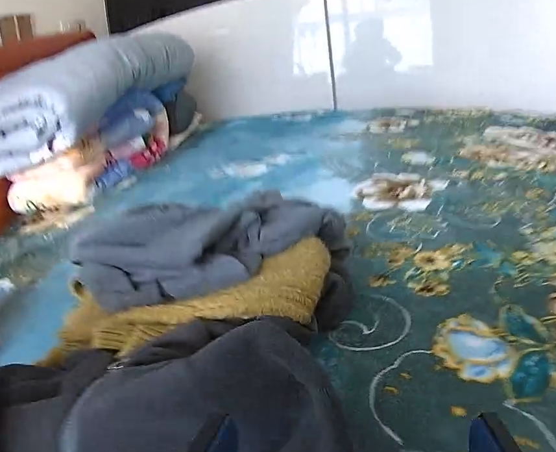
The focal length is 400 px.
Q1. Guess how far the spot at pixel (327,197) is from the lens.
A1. 47.6 cm

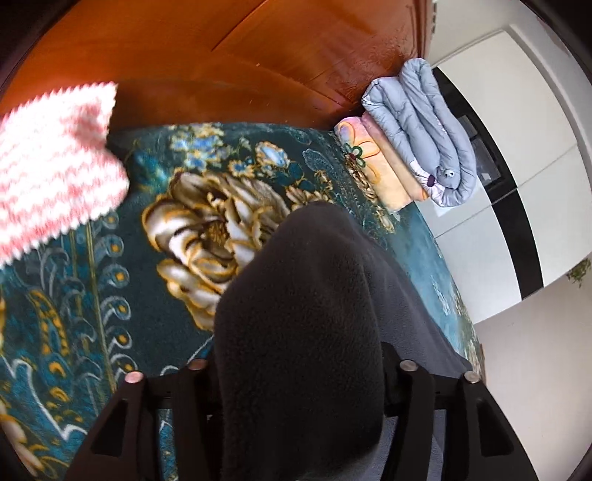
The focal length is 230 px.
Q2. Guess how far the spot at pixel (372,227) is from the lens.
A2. 56.5 cm

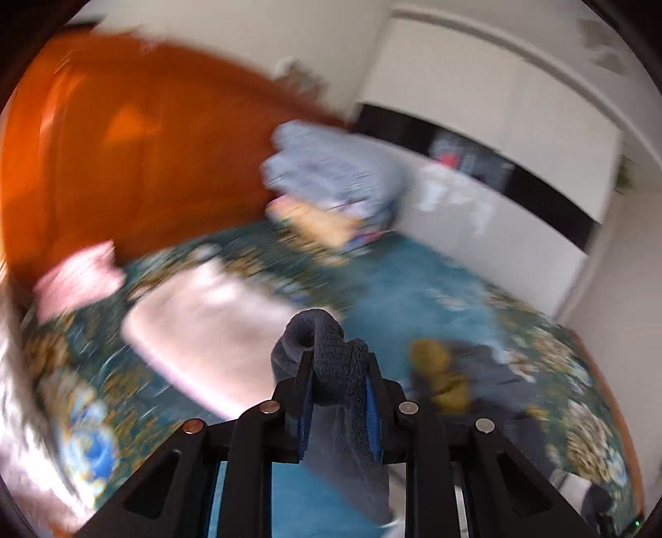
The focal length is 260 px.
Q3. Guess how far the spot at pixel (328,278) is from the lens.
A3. 80.1 cm

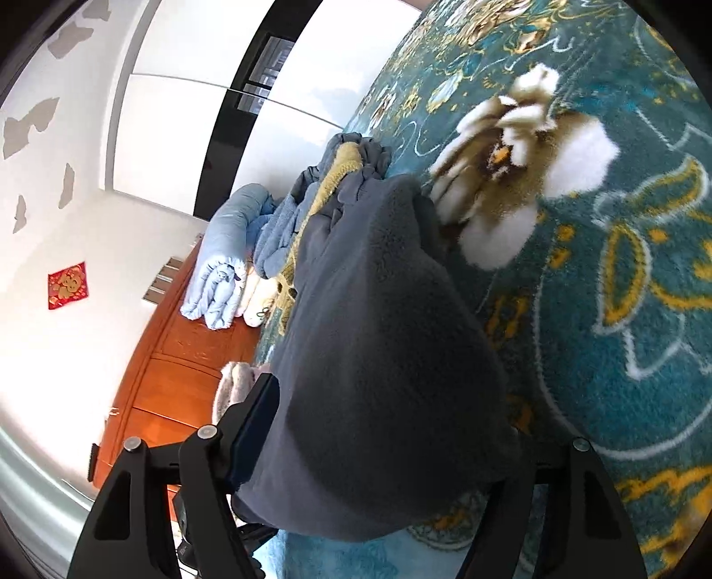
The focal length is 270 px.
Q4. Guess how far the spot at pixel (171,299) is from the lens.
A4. 126.1 cm

